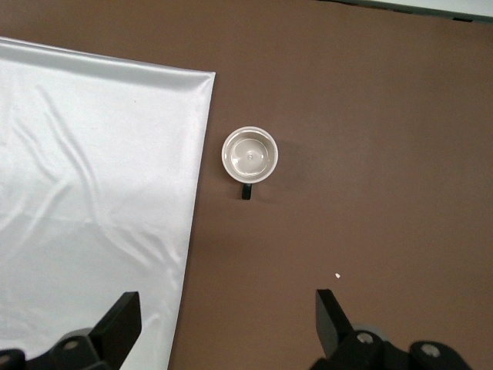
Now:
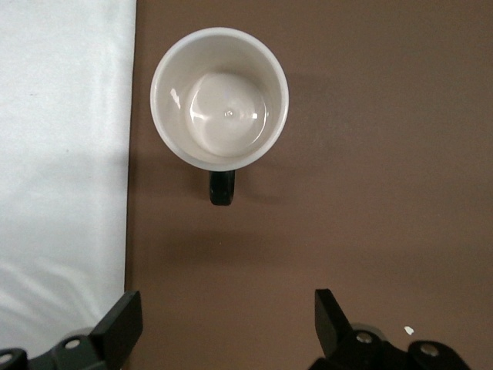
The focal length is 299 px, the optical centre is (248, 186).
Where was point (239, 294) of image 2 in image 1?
[249, 250]
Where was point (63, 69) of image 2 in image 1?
[171, 131]
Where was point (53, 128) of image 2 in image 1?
[162, 158]
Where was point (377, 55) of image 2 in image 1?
[322, 134]
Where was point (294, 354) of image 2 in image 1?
[276, 286]
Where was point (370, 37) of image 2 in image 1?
[319, 126]
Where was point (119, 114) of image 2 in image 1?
[196, 154]
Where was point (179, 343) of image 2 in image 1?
[214, 276]
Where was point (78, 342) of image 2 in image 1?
on the gripper
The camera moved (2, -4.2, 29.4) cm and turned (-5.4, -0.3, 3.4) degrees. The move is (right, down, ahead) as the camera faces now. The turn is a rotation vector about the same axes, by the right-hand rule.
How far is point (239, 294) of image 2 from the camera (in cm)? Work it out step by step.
Match in image 1: (249, 250)
Lens distortion: small
With the camera's turn undone = (249, 250) rotated by (5.4, 0.3, -3.4) degrees = (253, 221)
Disparity in y = 221 - 294 = -73 px
Pixels from centre = 221 - 186 = 35 px
Depth = (focal length × move down - pixels from centre × move ahead) / disparity = (299 × (-4.2) - 35 × 29.4) / (-73) = (-1255.8 - 1029) / (-73) = -2284.8 / (-73) = 31.3 cm
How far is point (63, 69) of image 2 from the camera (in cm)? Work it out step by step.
Match in image 1: (171, 131)
Lens distortion: small
With the camera's turn undone = (171, 131) rotated by (5.4, 0.3, -3.4) degrees = (167, 106)
Disparity in x = 167 - 63 = 104 px
Pixels from centre = 167 - 248 = -81 px
Depth = (focal length × move right - pixels from centre × move ahead) / disparity = (299 × 2 - (-81) × 29.4) / 104 = (598 - (-2381.4)) / 104 = 2979.4 / 104 = 28.6 cm
